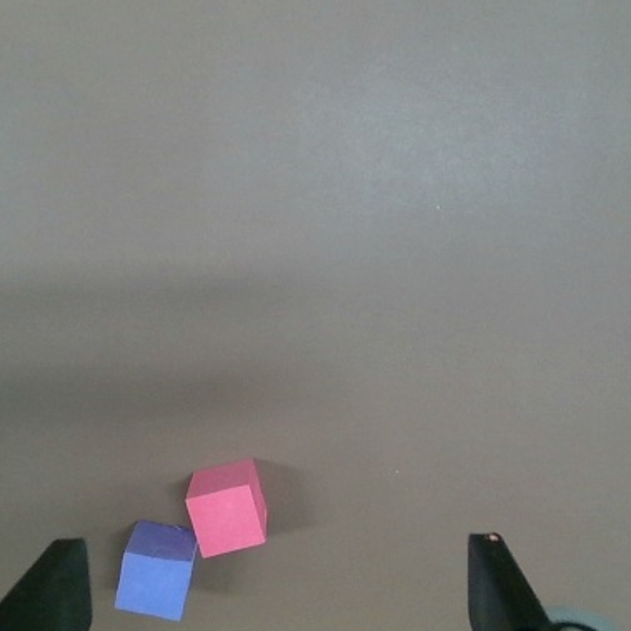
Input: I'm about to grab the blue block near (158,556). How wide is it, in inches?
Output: 2.5 in
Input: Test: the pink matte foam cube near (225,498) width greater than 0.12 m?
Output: no
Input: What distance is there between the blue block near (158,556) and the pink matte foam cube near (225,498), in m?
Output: 0.088 m
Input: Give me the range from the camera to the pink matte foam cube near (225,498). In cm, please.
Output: 57.1 cm
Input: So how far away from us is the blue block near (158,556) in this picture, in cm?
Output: 58.7 cm
